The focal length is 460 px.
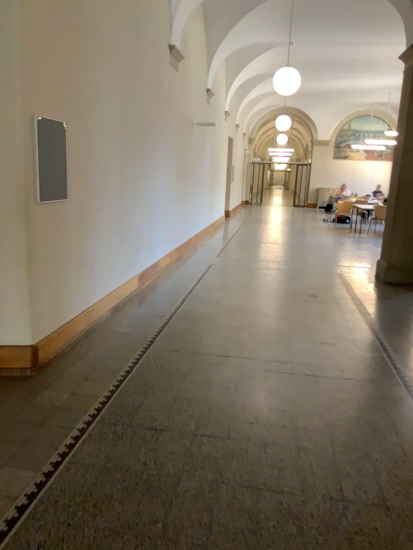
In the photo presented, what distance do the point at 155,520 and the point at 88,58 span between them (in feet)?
11.6

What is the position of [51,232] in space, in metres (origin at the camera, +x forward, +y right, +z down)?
(3.49, -1.18, -0.28)

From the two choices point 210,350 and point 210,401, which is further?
point 210,350

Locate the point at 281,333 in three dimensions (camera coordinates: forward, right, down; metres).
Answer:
(4.43, 0.74, 0.62)

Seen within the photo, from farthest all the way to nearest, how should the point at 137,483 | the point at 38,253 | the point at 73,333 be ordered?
the point at 73,333 > the point at 38,253 > the point at 137,483

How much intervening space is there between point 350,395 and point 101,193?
111 inches

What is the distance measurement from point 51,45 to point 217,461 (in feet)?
9.78

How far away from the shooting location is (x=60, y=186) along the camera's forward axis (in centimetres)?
346

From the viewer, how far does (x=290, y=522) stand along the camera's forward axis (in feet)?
6.66

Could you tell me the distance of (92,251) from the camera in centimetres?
426

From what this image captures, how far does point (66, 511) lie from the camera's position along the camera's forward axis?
2029 mm

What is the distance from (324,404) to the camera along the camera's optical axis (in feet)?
10.2

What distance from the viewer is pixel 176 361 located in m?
3.70

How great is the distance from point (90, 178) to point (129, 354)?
1.60 metres

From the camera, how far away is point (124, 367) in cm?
353

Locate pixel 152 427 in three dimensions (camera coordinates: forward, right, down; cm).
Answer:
(273, -32, 95)

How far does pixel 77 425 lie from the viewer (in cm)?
270

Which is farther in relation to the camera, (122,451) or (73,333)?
(73,333)

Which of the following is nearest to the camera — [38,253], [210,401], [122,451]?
[122,451]

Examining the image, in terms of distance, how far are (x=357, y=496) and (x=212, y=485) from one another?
70 cm

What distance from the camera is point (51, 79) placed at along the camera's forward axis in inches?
129

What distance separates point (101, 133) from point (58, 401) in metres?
2.47
